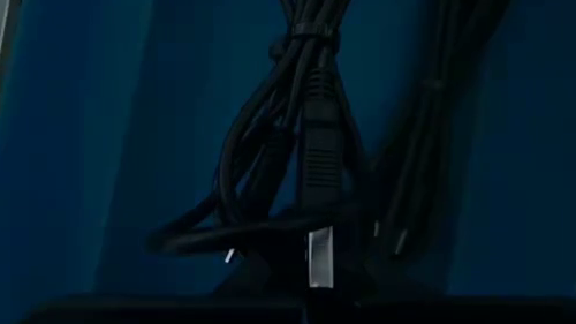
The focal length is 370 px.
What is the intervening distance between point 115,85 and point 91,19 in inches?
1.31

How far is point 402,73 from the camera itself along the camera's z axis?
17.0 centimetres

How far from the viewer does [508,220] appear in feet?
0.445

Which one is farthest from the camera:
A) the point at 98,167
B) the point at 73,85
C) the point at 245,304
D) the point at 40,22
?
the point at 98,167

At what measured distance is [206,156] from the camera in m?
0.182

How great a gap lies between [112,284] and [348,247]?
0.151 meters

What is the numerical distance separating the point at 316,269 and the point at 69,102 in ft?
0.444

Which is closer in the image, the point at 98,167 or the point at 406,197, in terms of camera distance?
the point at 406,197

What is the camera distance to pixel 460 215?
16.2 centimetres

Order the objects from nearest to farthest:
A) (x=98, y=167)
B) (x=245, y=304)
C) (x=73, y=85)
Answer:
(x=245, y=304)
(x=73, y=85)
(x=98, y=167)

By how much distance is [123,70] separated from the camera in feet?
0.602

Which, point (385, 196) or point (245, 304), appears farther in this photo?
point (385, 196)

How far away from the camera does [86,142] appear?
0.171m

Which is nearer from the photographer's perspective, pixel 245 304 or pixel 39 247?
pixel 245 304

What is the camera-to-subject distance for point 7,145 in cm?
13.0

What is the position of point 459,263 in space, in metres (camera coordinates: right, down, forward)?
(0.072, 0.043, 0.160)

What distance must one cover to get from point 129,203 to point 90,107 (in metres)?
0.050

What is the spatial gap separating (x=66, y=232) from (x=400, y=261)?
14.9cm

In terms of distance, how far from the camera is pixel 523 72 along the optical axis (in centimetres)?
14.1

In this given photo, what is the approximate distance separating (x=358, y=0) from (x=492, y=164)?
0.309 ft

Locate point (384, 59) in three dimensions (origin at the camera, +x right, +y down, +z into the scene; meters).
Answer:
(0.044, -0.047, 0.173)

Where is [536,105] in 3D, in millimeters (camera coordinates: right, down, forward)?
(85, -19, 130)

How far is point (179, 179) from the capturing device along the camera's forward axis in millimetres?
183
